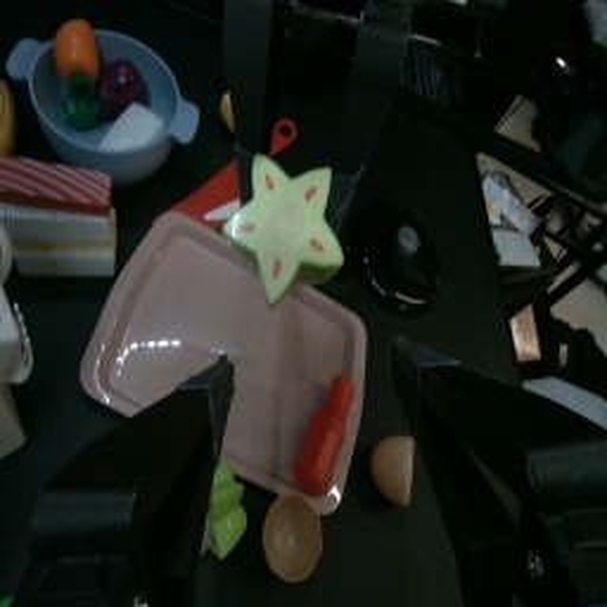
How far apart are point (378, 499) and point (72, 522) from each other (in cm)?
27.7

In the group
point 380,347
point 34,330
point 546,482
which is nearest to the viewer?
point 546,482

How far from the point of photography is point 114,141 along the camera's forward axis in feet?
1.086

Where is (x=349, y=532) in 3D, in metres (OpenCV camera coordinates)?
(0.035, 0.134, 0.292)

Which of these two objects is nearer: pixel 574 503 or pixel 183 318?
pixel 574 503

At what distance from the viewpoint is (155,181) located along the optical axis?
0.365 metres

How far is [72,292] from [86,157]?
0.289 feet

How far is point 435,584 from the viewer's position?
11.72 inches

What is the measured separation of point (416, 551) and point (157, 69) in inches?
16.28

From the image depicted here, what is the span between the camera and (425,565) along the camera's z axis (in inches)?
11.86

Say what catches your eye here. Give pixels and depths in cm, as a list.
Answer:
- brown egg (394,468): 29.9 cm
- pink tray (190,309): 30.5 cm

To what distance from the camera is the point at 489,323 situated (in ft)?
1.358

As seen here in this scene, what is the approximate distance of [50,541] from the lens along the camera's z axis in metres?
0.068

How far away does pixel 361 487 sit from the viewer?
1.009ft

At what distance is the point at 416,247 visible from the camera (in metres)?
0.397

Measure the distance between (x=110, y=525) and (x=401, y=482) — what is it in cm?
26.6

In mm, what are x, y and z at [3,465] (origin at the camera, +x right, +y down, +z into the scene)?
(-193, 77, 236)

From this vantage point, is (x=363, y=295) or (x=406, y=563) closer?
(x=406, y=563)
